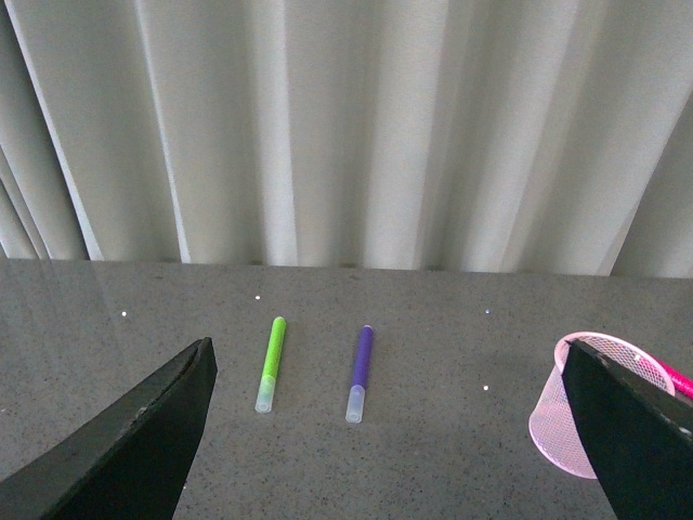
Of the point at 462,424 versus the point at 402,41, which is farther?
the point at 402,41

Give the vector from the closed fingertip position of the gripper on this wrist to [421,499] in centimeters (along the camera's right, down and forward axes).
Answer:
(5.5, 17.5, 26.0)

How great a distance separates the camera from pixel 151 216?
66.3 cm

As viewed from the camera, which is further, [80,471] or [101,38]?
[101,38]

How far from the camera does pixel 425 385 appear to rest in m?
0.470

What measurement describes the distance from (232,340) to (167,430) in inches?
17.92

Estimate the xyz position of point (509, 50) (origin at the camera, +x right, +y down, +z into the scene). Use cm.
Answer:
(19.7, -26.0, 51.6)

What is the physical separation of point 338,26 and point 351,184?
0.204 metres

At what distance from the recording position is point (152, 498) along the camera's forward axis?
75 mm

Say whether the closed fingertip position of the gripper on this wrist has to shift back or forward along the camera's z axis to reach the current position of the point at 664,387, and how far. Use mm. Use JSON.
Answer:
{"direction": "forward", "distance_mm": 234}

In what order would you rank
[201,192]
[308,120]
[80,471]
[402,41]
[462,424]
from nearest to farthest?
[80,471], [462,424], [402,41], [308,120], [201,192]

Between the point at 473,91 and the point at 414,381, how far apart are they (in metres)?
0.379

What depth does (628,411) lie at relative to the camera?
79 mm

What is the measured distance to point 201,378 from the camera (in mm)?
93

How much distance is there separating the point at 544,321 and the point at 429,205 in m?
0.222

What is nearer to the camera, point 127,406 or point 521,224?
point 127,406

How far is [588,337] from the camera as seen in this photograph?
401 mm

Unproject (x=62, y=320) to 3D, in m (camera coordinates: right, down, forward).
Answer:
(-0.355, 0.067, 0.535)

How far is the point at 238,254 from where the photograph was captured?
69.1 cm

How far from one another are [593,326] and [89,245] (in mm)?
729

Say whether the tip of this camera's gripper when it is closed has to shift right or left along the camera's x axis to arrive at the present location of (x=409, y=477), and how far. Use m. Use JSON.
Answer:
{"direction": "right", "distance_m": 0.047}

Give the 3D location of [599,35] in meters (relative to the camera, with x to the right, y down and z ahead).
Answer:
(0.305, -0.278, 0.516)

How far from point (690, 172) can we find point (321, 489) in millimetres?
647

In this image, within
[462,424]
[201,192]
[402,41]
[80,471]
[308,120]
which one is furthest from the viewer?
[201,192]

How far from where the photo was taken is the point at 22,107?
0.535 meters

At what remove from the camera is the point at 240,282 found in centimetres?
62.5

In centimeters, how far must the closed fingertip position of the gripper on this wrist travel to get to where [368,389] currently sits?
37.7
